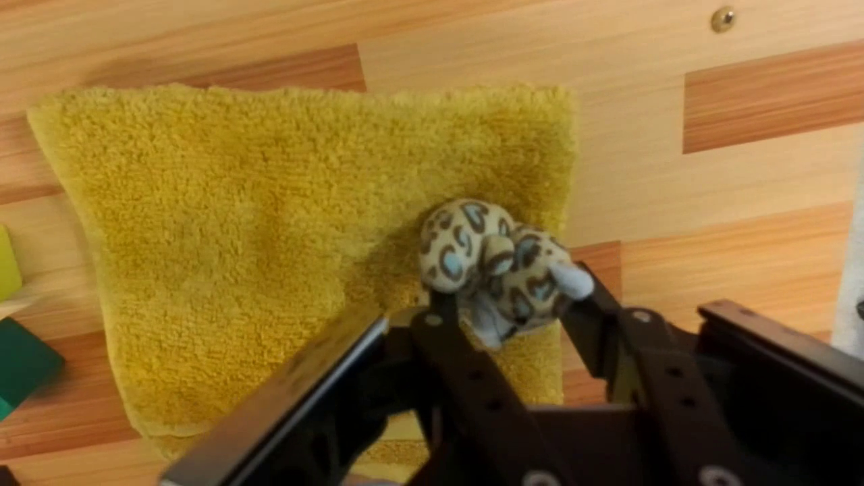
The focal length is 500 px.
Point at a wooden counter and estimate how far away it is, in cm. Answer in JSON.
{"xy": [763, 95], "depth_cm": 16.8}
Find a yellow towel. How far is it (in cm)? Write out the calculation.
Pixel: (236, 223)
Endpoints: (97, 282), (574, 124)
Size in the image = sqrt((574 - 97)^2 + (282 - 124)^2) = 502 px
Physical size ≈ 18.8 cm
Depth = focal length * physical size / size in the image = 500 * 18.8 / 502 = 18.7 cm
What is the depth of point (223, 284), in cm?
19.2
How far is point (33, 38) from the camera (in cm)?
16.2
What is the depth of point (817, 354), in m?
0.10
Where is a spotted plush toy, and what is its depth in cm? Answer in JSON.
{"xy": [472, 250], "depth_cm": 15.4}
